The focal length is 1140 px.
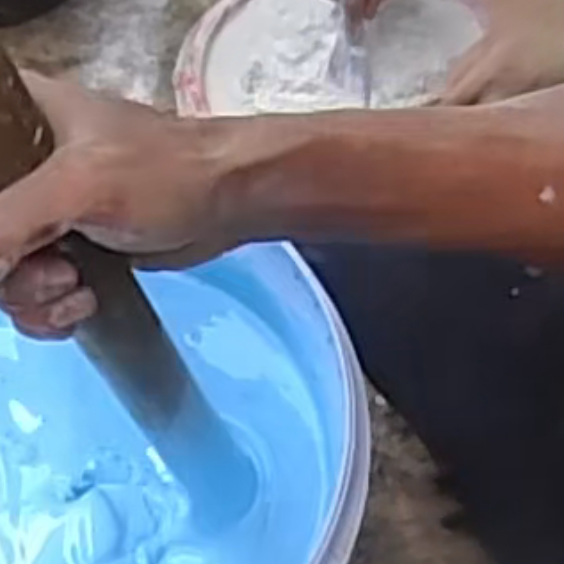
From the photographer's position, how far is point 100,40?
1.138m

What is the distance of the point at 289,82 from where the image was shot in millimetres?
1075

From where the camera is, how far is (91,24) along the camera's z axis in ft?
3.765

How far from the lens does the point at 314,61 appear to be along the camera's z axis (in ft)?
3.530

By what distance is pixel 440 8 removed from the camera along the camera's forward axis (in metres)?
1.128

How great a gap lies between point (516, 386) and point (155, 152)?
309mm

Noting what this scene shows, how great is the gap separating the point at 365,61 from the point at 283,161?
2.259 feet

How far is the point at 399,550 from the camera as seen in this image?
855 mm

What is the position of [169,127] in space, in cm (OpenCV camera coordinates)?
(-3.8, -5.2, 38.7)

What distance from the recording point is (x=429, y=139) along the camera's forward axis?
42.0 cm

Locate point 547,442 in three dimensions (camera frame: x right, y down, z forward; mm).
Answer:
(138, 83, 592)

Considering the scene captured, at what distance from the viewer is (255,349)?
1.953 feet

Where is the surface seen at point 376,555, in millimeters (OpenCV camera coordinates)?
(71, 206, 852)

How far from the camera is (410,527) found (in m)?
0.867
